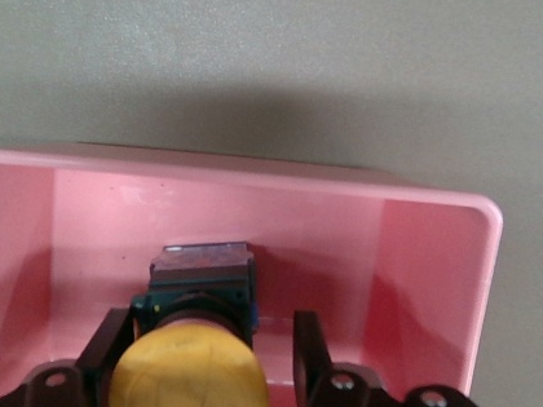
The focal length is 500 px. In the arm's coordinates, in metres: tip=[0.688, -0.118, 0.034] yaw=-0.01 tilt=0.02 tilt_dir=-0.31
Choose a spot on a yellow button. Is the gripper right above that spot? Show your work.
Yellow button: pixel (188, 399)
Going straight down, the gripper lands at: (215, 339)
Offset right in the picture ≈ -0.005 m
Offset up in the picture ≈ 0.007 m (measured parallel to the ground, though from here the point appears below the landing spot)
Picture right, in the arm's axes = (cos(yaw), sin(yaw)) = (cos(-0.01), sin(-0.01)) = (1.000, -0.010)
Picture up, in the arm's axes = (-sin(yaw), cos(yaw)) = (0.010, 1.000)
Move = offset right * picture right + offset up * picture up = -0.005 * (1.000, -0.010) + 0.007 * (0.010, 1.000) = (-0.005, 0.007) m
New position = tip + move = (0.688, -0.118) + (-0.005, 0.007) = (0.683, -0.111) m
Distance to move = sqrt((-0.005)^2 + 0.007^2) = 0.009 m
Lined up (within 0.02 m)? 0.009 < 0.02, so yes
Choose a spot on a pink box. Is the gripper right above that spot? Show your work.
Pink box: pixel (207, 169)
Going straight down, the gripper lands at: (215, 339)
Offset right in the picture ≈ -0.001 m
Offset up in the picture ≈ 0.060 m
Picture right, in the arm's axes = (cos(yaw), sin(yaw)) = (cos(-0.01), sin(-0.01)) = (1.000, -0.010)
Picture up, in the arm's axes = (-sin(yaw), cos(yaw)) = (0.010, 1.000)
Move = offset right * picture right + offset up * picture up = -0.001 * (1.000, -0.010) + 0.060 * (0.010, 1.000) = (0.000, 0.060) m
New position = tip + move = (0.688, -0.118) + (0.000, 0.060) = (0.688, -0.058) m
Distance to move = sqrt(0.000^2 + 0.060^2) = 0.060 m
Lined up (within 0.02 m)? 0.060 >= 0.02, so no
